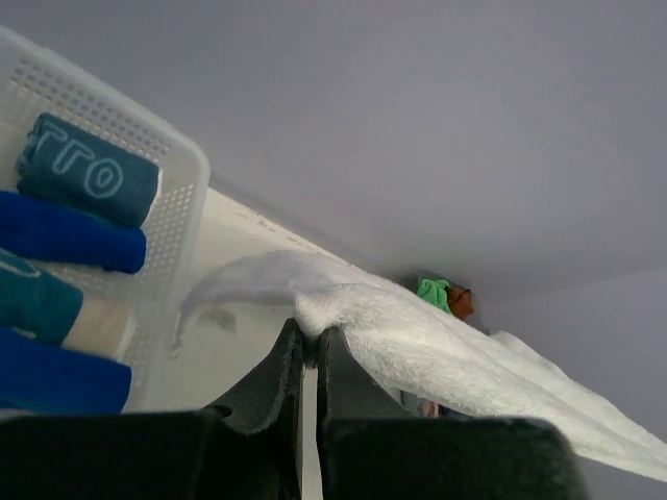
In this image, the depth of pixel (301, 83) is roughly 18.8 in.
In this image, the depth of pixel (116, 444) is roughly 1.3 in.
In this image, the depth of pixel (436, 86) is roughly 18.7 in.
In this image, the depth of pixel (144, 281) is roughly 18.3 in.
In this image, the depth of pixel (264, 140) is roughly 22.1 in.
